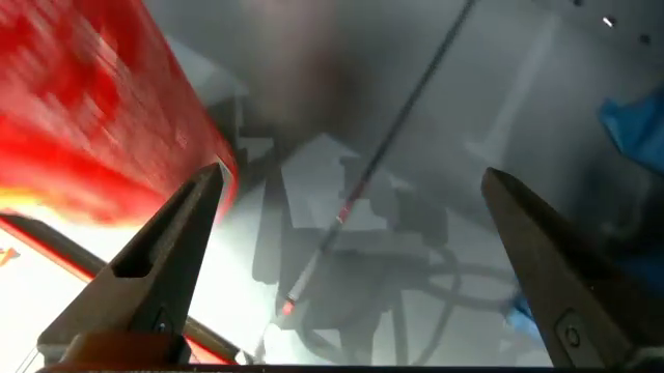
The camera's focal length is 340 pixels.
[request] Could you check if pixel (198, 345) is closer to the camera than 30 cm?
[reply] Yes
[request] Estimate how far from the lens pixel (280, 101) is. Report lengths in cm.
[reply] ~20.0 cm
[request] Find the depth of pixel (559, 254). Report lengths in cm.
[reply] ~8.0 cm
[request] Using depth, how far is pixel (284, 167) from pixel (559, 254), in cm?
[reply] ~13.8 cm
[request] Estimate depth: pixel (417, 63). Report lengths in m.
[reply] ~0.215 m
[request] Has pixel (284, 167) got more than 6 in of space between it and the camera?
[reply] Yes
